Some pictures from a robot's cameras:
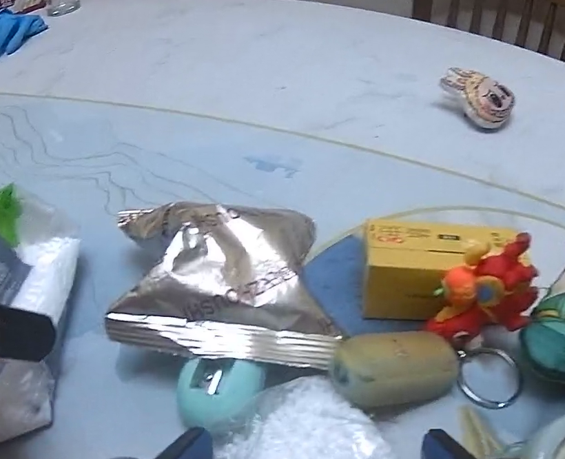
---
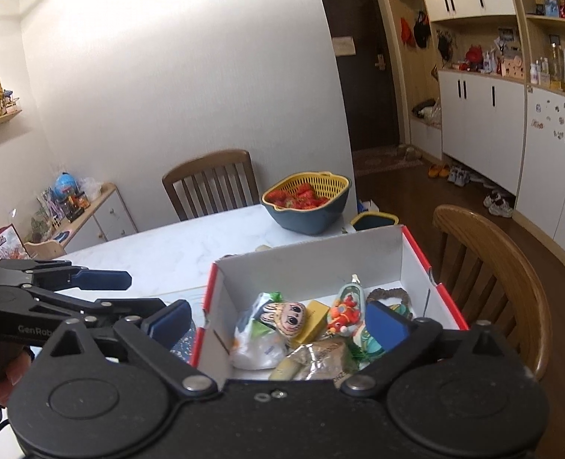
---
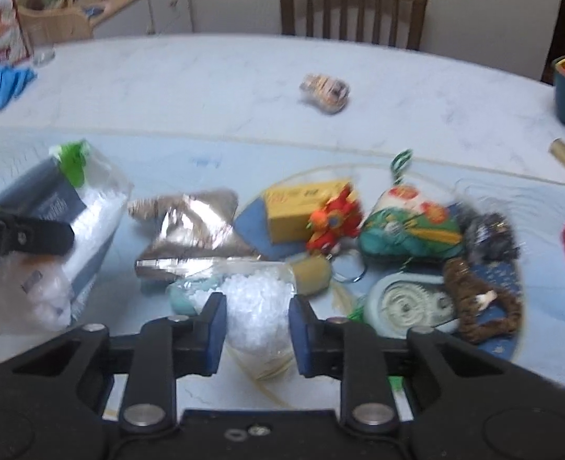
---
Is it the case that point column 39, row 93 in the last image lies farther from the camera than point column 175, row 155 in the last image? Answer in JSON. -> {"estimate": true}
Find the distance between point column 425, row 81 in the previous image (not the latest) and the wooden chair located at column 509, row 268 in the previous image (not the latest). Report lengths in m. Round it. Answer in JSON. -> {"estimate_m": 2.96}
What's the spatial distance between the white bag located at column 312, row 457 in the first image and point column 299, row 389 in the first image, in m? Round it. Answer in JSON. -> {"estimate_m": 0.03}
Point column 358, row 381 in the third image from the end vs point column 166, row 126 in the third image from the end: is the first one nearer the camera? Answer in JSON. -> {"estimate": true}
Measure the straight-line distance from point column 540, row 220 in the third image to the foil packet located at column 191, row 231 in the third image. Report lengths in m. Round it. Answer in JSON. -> {"estimate_m": 0.33}
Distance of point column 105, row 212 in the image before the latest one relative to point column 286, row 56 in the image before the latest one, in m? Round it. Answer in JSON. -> {"estimate_m": 1.18}
